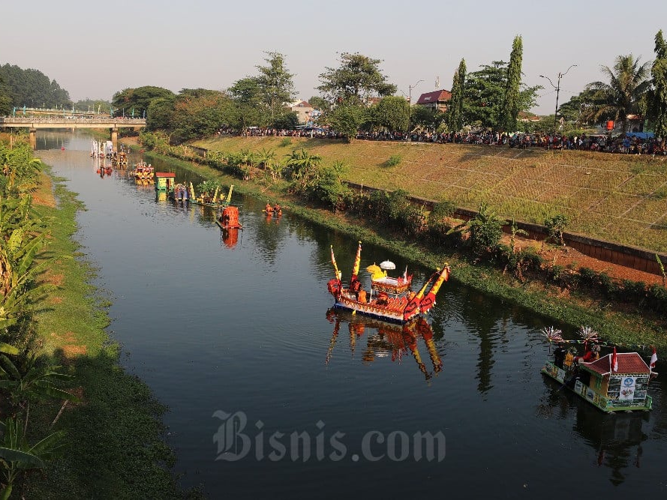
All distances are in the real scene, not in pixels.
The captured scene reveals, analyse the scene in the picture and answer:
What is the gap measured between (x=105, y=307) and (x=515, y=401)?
21.7 m

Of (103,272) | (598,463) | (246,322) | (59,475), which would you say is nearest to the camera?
(59,475)

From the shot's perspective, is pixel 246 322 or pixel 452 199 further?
pixel 452 199

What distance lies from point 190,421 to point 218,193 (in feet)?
189

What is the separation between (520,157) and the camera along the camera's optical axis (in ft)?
201

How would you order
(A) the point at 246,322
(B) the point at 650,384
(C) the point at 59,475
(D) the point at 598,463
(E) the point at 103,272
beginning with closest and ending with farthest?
(C) the point at 59,475 → (D) the point at 598,463 → (B) the point at 650,384 → (A) the point at 246,322 → (E) the point at 103,272

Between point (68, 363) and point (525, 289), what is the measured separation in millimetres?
26508

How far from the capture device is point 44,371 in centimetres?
1938

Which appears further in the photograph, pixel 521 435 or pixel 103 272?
pixel 103 272

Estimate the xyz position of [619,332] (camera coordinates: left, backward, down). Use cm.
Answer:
(-1479, -3209, 427)

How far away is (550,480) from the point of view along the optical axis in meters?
20.3

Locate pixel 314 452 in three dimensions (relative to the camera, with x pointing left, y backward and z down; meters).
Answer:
(0.64, -21.15, 6.94)

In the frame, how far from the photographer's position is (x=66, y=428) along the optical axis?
20.3m

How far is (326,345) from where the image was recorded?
30280mm

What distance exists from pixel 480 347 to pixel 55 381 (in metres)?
19.5

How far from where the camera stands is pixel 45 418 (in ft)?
67.1

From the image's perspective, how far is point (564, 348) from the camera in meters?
28.0

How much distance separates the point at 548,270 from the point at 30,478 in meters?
31.2

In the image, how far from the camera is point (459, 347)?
30988 millimetres

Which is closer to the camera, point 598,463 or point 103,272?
point 598,463

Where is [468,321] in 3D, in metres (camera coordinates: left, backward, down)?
(-7.51, -34.44, 4.01)

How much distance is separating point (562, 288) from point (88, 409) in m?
27.5

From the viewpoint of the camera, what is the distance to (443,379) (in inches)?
1077
